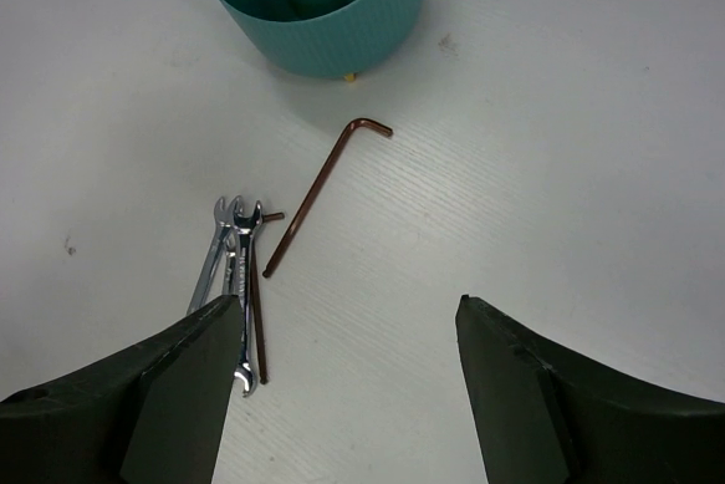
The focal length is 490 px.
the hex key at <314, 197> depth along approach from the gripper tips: 19 cm
